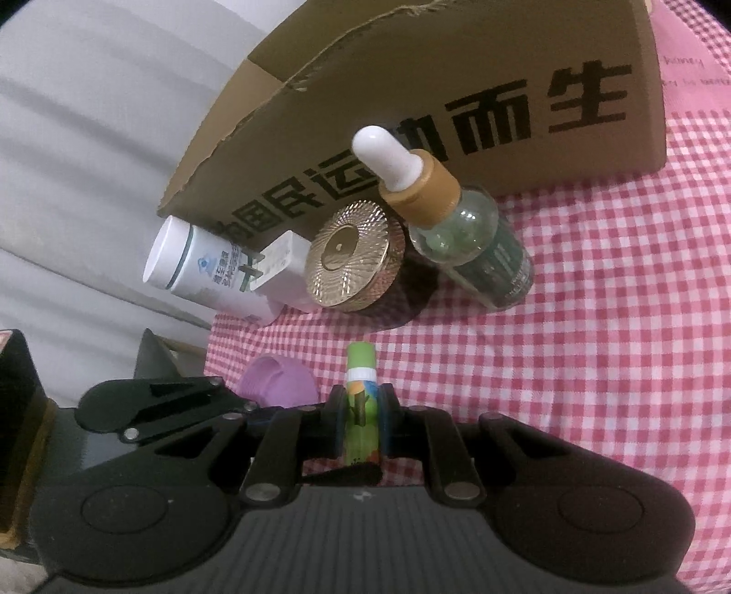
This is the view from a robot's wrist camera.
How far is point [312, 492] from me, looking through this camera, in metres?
Roughly 0.057 metres.

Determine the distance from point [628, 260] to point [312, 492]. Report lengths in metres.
Roughly 0.131 metres.

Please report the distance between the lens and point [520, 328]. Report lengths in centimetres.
Roughly 12.9 centimetres.

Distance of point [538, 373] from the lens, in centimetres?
Roughly 11.9 centimetres.

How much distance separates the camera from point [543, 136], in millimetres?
Roughly 104 millimetres.

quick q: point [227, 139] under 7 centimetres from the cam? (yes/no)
No.

